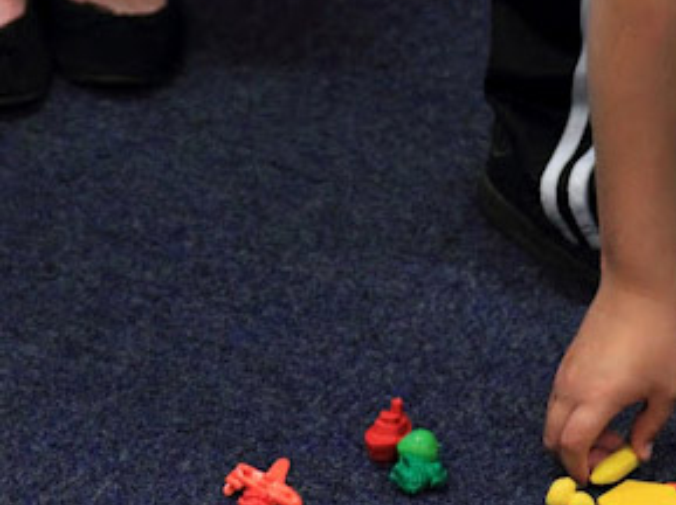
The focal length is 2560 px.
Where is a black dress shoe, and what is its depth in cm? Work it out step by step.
Location: (113, 43)
Edges: (47, 31), (181, 54)
Size in the image = √((181 − 47)² + (54 − 31)²) = 136 px
Real size ≈ 9.5 cm
Depth = focal length × real size ÷ size in the image = 2560 × 9.5 ÷ 136 = 178.8 cm
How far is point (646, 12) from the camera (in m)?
1.346
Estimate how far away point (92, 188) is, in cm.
168.6
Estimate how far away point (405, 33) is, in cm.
190.0
